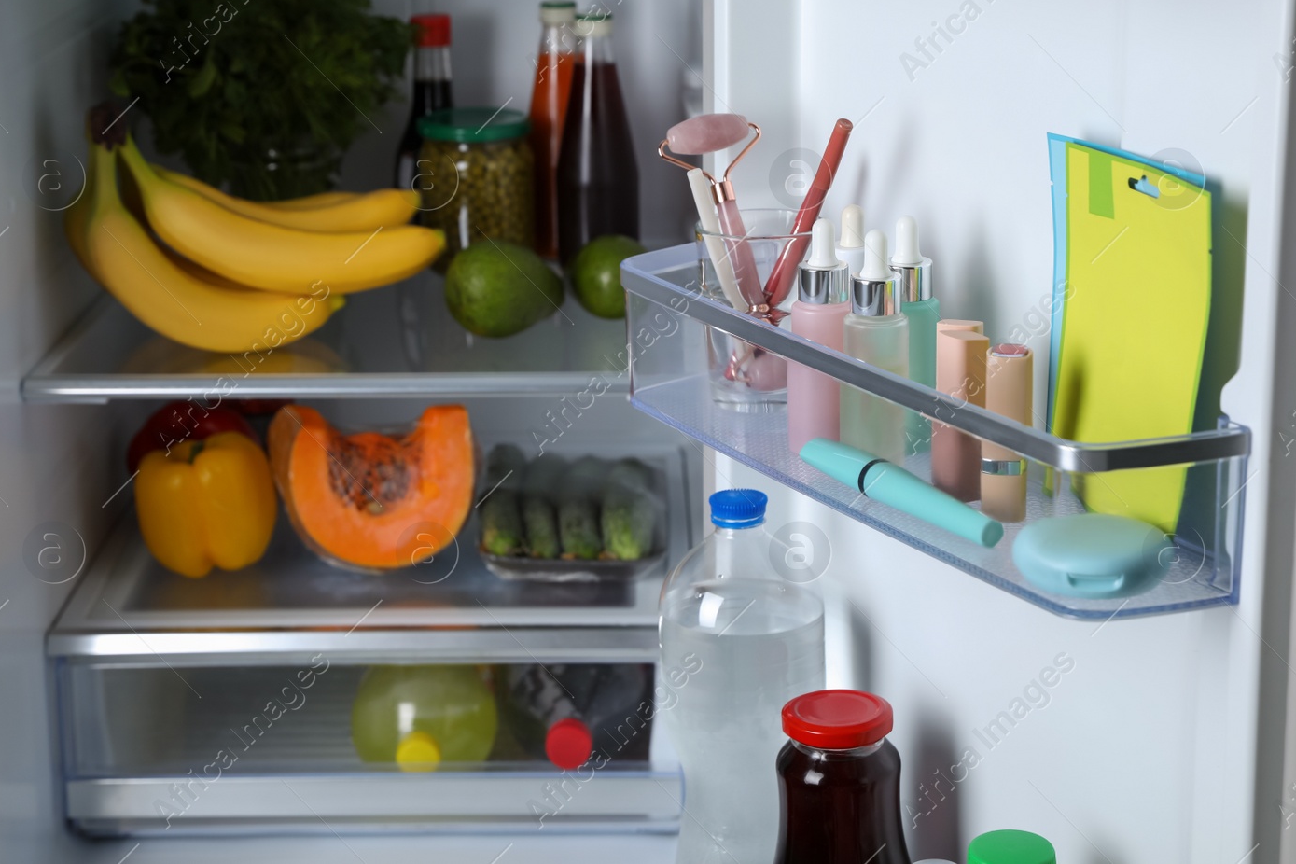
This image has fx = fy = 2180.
Q: I need to know which is larger in reality, the red sauce bottle at (596,147) or the bunch of bananas at (235,251).
A: bunch of bananas
Q: Find the true width of the yellow banana at (278,243). Answer in m.
A: 0.04
